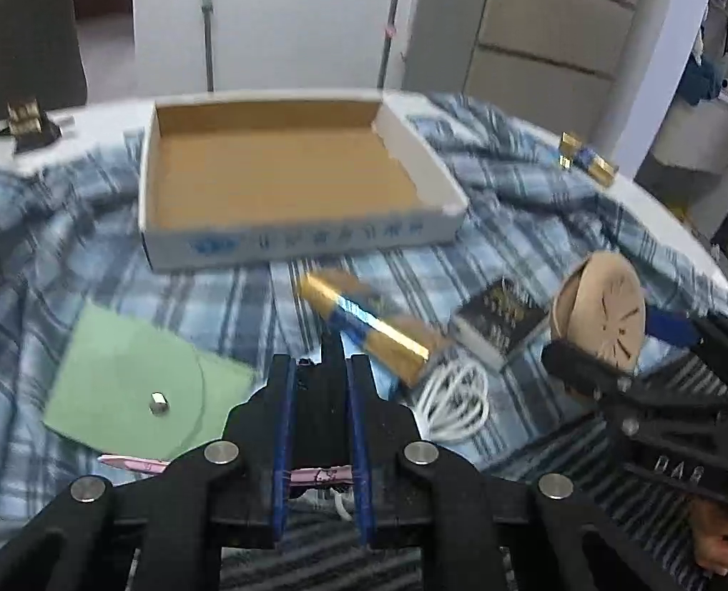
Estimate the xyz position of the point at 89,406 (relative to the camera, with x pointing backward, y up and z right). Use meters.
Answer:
(-0.180, -0.058, -0.131)

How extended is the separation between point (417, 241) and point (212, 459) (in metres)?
0.285

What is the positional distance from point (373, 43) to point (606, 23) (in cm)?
79.8

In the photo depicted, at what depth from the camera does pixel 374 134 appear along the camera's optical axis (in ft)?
1.476

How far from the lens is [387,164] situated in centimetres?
41.8

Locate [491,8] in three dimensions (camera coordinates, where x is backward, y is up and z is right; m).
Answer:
(-0.886, 0.693, 0.337)

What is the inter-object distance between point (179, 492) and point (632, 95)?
1.753 meters

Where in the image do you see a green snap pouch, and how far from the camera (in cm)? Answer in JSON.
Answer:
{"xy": [141, 386], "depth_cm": 19.0}

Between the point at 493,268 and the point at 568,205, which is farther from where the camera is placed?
the point at 568,205

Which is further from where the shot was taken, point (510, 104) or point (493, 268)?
point (510, 104)

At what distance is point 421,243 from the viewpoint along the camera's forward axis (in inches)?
13.58

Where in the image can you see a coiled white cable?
[452, 394]

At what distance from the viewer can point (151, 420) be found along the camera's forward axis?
0.617ft

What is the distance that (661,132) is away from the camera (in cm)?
141.5

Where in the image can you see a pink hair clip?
(134, 464)

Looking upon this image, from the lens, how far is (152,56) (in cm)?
117.2

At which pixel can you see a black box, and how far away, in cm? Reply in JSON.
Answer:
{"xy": [498, 311], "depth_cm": 28.6}

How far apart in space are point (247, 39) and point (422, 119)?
104.8cm

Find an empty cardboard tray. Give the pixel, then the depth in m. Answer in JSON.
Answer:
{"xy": [305, 240], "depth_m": 0.297}

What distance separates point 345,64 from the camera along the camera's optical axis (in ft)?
4.549

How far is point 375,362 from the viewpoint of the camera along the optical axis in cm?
23.4

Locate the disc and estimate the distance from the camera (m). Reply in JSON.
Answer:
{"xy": [602, 304], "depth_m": 0.193}
